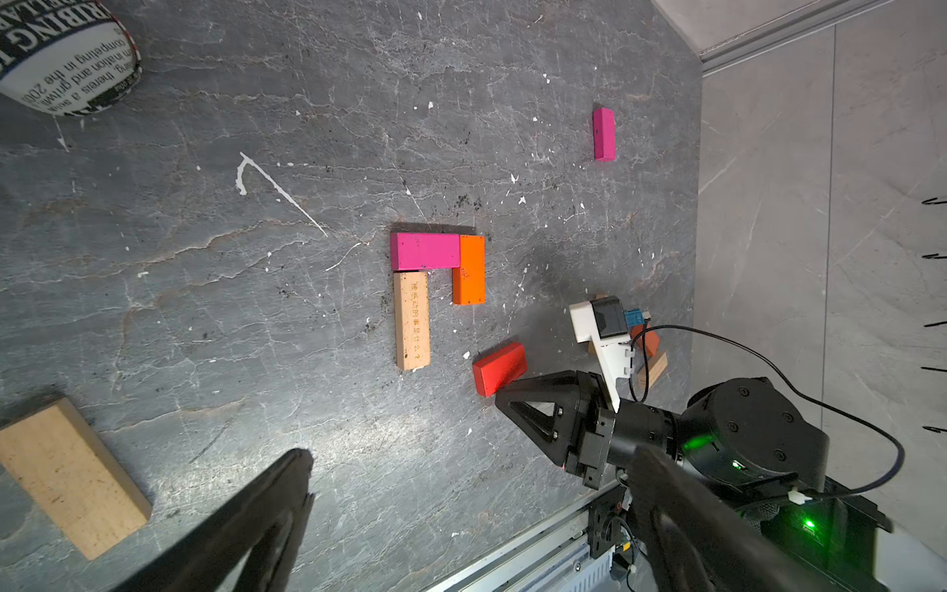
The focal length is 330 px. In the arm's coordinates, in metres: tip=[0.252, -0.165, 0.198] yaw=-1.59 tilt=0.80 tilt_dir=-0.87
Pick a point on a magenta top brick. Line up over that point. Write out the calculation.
Magenta top brick: at (419, 251)
Going straight down, the gripper lands at: (317, 362)
Offset right in the picture ≈ 0.075 m
Offset up in the picture ≈ 0.078 m
Picture right, in the arm's axes = (cos(yaw), sin(yaw)) = (cos(-1.59), sin(-1.59)) = (-0.019, -1.000)
Picture up, in the arm's axes = (-sin(yaw), cos(yaw)) = (1.000, -0.019)
Move = offset right * picture right + offset up * picture up = 0.075 * (-0.019, -1.000) + 0.078 * (1.000, -0.019) = (0.077, -0.076) m
Goal = tip + move = (0.252, -0.165) + (0.077, -0.076) = (0.329, -0.241) m
Distance to move = sqrt(0.077^2 + (-0.076)^2) = 0.108 m
Already lined up (within 0.02 m)? 0.108 >= 0.02, so no
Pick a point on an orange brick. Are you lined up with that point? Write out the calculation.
Orange brick: at (471, 272)
Going straight down, the gripper lands at: (317, 362)
Offset right in the picture ≈ 0.129 m
Offset up in the picture ≈ 0.064 m
Picture right, in the arm's axes = (cos(yaw), sin(yaw)) = (cos(-1.59), sin(-1.59)) = (-0.019, -1.000)
Picture up, in the arm's axes = (-sin(yaw), cos(yaw)) = (1.000, -0.019)
Move = offset right * picture right + offset up * picture up = 0.129 * (-0.019, -1.000) + 0.064 * (1.000, -0.019) = (0.062, -0.130) m
Goal = tip + move = (0.252, -0.165) + (0.062, -0.130) = (0.314, -0.295) m
Distance to move = sqrt(0.062^2 + (-0.130)^2) = 0.144 m
Lined up (within 0.02 m)? 0.144 >= 0.02, so no
